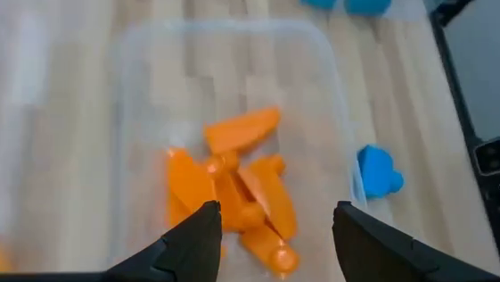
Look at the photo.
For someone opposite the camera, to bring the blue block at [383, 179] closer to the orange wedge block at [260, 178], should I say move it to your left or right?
Right

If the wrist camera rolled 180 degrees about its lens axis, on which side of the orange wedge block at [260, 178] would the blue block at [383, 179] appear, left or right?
Left

